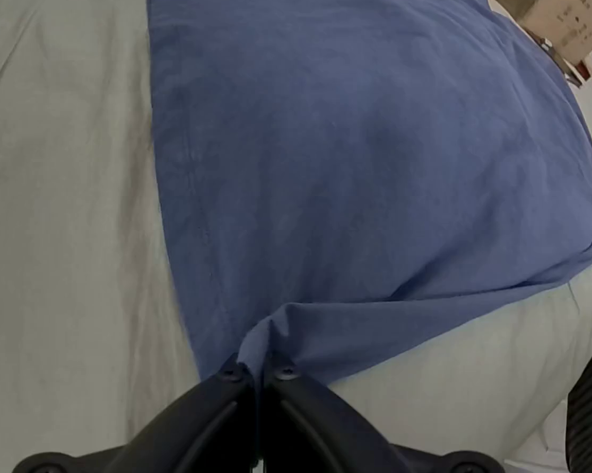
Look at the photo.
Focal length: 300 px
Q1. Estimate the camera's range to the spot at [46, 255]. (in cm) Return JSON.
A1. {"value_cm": 10.7}

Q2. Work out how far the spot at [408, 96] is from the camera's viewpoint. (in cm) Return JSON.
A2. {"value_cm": 19.1}

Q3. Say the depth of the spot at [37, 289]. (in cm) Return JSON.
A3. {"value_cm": 10.2}

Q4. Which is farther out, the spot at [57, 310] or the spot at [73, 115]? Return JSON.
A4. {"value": "spot at [73, 115]"}

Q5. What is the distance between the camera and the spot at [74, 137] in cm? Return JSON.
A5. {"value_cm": 12.5}

